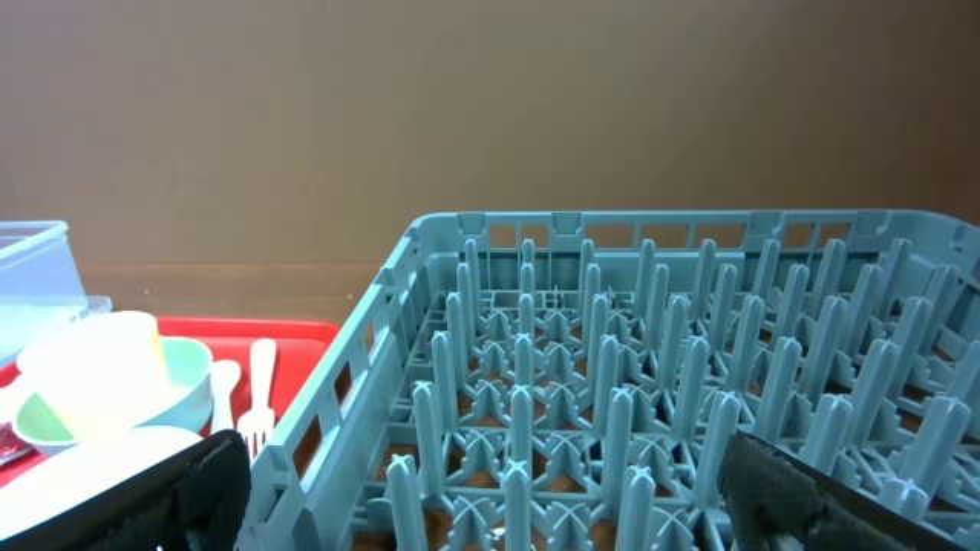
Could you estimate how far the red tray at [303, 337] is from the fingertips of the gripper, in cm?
42.6

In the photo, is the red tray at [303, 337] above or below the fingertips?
above

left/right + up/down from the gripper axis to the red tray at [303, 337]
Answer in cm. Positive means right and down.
[-17.9, 18.5]

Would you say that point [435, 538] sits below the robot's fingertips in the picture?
yes

